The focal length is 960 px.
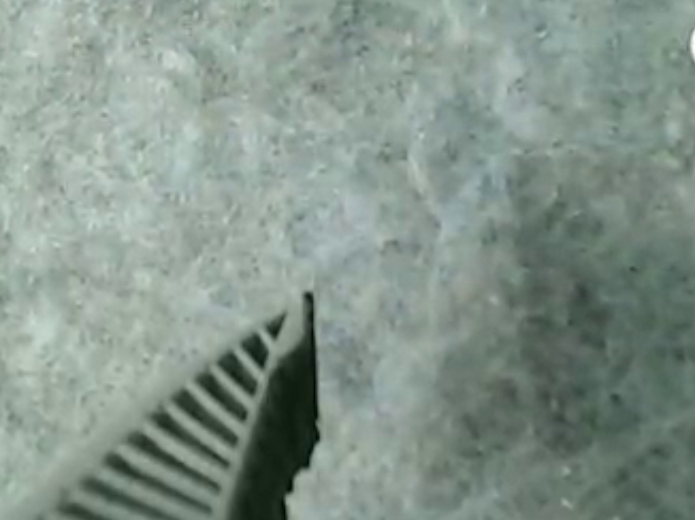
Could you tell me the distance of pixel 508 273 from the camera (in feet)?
0.491

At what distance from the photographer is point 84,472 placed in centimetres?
9.7

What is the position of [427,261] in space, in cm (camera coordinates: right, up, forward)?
(1.3, 0.0, 15.6)

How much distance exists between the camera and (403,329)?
15.6cm

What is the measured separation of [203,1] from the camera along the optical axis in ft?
0.604

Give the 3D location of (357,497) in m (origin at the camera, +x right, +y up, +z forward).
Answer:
(0.002, -0.037, 0.155)

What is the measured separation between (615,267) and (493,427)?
30mm

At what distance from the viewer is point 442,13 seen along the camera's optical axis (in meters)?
0.162

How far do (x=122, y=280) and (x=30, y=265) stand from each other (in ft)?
0.072

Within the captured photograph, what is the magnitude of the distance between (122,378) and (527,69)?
0.090 meters

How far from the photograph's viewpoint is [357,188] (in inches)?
6.43

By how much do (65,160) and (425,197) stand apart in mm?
77

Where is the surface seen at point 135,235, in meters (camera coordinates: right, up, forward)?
(-0.039, 0.005, 0.181)

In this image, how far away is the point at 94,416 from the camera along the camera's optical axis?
0.179m

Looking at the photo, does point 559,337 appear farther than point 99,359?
No

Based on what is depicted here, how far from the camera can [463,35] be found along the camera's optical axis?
16.0cm

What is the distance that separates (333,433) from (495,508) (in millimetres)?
29

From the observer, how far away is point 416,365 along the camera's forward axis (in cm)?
15.4

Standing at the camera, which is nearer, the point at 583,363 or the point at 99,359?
the point at 583,363

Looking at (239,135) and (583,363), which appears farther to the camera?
(239,135)

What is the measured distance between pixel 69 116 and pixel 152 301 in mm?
44
